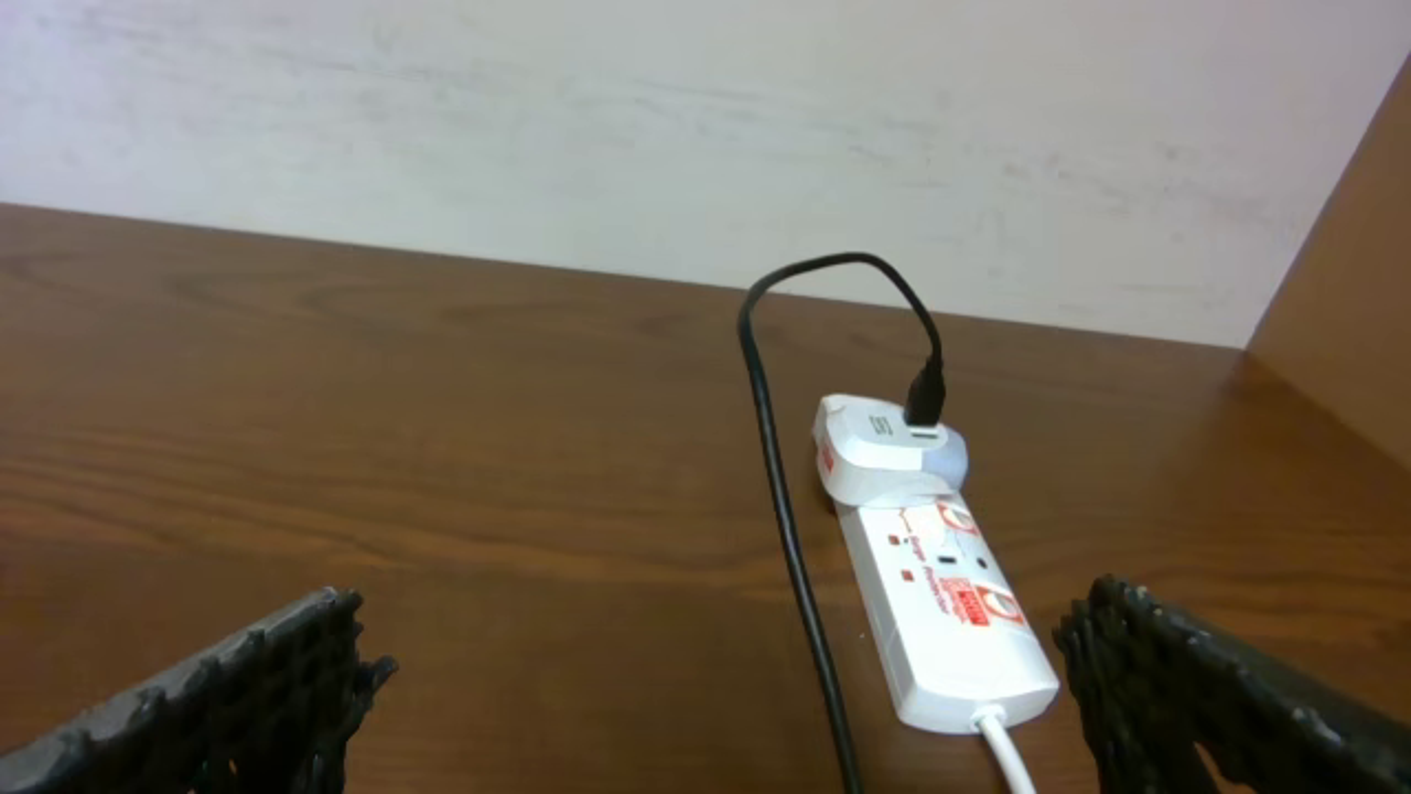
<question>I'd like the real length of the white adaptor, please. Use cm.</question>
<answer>16.5</answer>
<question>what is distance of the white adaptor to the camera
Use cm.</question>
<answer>27.0</answer>
